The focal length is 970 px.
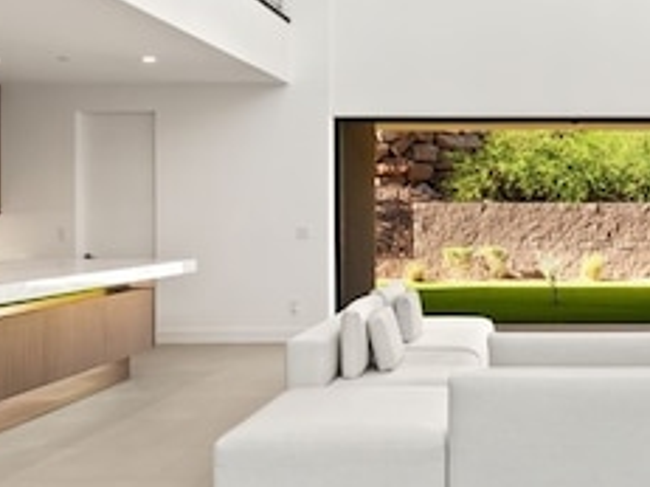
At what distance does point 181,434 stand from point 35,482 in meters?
1.15

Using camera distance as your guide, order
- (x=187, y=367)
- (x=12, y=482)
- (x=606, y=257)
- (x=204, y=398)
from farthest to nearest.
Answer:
(x=606, y=257) → (x=187, y=367) → (x=204, y=398) → (x=12, y=482)

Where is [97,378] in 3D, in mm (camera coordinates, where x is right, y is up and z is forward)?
(-1841, -1127, 8899)

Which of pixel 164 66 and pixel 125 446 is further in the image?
pixel 164 66

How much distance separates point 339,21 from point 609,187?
924 centimetres

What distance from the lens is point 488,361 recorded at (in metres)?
6.56

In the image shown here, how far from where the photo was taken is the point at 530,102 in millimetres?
10224

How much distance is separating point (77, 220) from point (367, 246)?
314cm

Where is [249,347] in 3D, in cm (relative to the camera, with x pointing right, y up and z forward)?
(-73, -108, 1067)

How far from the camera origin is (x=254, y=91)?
10896 millimetres

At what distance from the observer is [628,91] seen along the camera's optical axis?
1001 cm

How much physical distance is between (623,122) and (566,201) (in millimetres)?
8273

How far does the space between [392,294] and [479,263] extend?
32.8 ft

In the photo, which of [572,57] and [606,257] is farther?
[606,257]

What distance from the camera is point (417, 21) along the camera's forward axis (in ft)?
34.4

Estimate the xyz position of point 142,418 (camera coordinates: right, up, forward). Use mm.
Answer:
(-1204, -1197, 7233)

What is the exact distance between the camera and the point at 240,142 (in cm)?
1097

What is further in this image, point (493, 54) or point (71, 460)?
point (493, 54)

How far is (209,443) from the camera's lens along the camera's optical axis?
21.0 feet

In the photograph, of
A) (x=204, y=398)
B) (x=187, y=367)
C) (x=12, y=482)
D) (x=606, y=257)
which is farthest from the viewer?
(x=606, y=257)

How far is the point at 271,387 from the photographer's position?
8.22 meters

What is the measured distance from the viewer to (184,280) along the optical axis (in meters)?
11.2

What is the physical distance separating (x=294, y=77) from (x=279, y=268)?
2.07 metres
